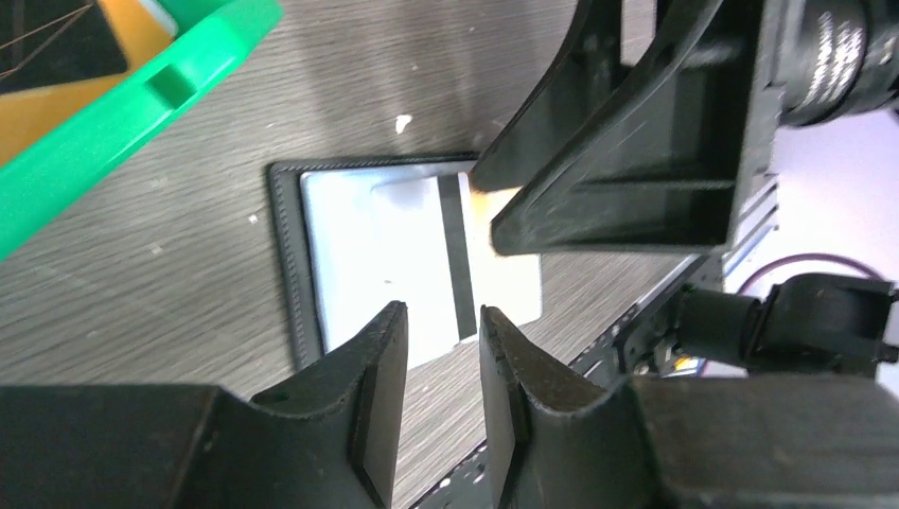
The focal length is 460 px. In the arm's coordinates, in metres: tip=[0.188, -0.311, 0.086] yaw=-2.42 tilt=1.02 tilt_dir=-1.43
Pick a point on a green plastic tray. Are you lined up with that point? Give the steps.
Green plastic tray: at (54, 172)
Going straight down, the gripper lands at: (346, 290)
Error right in the image ≈ -0.095 m
Error up in the image ≈ 0.038 m
Image right, in the arm's axes = (cos(yaw), sin(yaw)) = (cos(-2.42), sin(-2.42)) = (-0.751, -0.661)
Image up, in the arm's axes = (-sin(yaw), cos(yaw)) = (0.661, -0.751)
Move = error right · image right + error up · image up = -0.095 · (-0.751, -0.661) + 0.038 · (0.661, -0.751) = (0.096, 0.034) m
New position = tip + move = (0.188, -0.311) + (0.096, 0.034) = (0.284, -0.277) m
Length of the move = √(0.096² + 0.034²) = 0.102 m
Lined up (within 0.02 m)? 0.102 ≥ 0.02, so no
